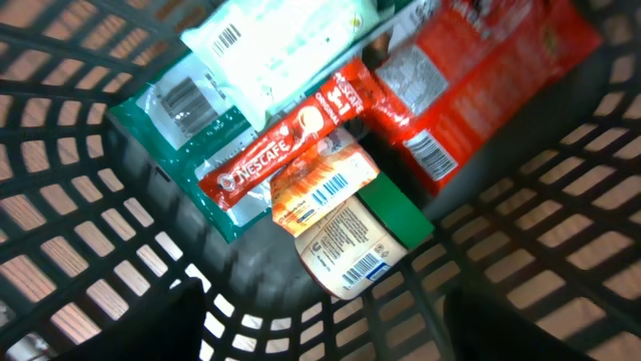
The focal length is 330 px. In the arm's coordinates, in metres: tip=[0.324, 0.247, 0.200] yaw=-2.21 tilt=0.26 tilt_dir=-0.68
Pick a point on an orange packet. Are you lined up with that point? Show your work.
Orange packet: at (335, 168)
Going straight down, the gripper lands at: (318, 198)
Error right in the picture ≈ 0.011 m
Error up in the picture ≈ 0.019 m
Picture right, in the arm's axes = (cos(yaw), sin(yaw)) = (cos(-2.21), sin(-2.21)) = (-0.597, -0.803)
Picture up, in the arm's axes = (-sin(yaw), cos(yaw)) = (0.803, -0.597)
Move = error right × picture right + error up × picture up = 0.011 × (-0.597, -0.803) + 0.019 × (0.803, -0.597) = (0.009, -0.020) m
Target = tip + move = (0.324, 0.247) + (0.009, -0.020) = (0.333, 0.227) m
Distance to move = √(0.009² + (-0.020)²) = 0.022 m
Lined up (within 0.02 m)? 0.022 ≥ 0.02, so no
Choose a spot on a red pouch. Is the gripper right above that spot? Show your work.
Red pouch: at (351, 91)
Going straight down, the gripper lands at: (318, 198)
Error right in the picture ≈ 0.021 m
Error up in the picture ≈ 0.068 m
Picture right, in the arm's axes = (cos(yaw), sin(yaw)) = (cos(-2.21), sin(-2.21)) = (-0.597, -0.803)
Picture up, in the arm's axes = (-sin(yaw), cos(yaw)) = (0.803, -0.597)
Move = error right × picture right + error up × picture up = 0.021 × (-0.597, -0.803) + 0.068 × (0.803, -0.597) = (0.042, -0.057) m
Target = tip + move = (0.324, 0.247) + (0.042, -0.057) = (0.366, 0.190) m
Distance to move = √(0.042² + (-0.057)²) = 0.071 m
Lined up (within 0.02 m)? 0.071 ≥ 0.02, so no
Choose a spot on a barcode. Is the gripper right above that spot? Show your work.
Barcode: at (435, 159)
Going straight down, the gripper lands at: (318, 198)
Error right in the picture ≈ 0.086 m
Error up in the picture ≈ 0.022 m
Picture right, in the arm's axes = (cos(yaw), sin(yaw)) = (cos(-2.21), sin(-2.21)) = (-0.597, -0.803)
Picture up, in the arm's axes = (-sin(yaw), cos(yaw)) = (0.803, -0.597)
Move = error right × picture right + error up × picture up = 0.086 × (-0.597, -0.803) + 0.022 × (0.803, -0.597) = (-0.034, -0.082) m
Target = tip + move = (0.324, 0.247) + (-0.034, -0.082) = (0.290, 0.165) m
Distance to move = √((-0.034)² + (-0.082)²) = 0.089 m
Lined up (within 0.02 m)? 0.089 ≥ 0.02, so no
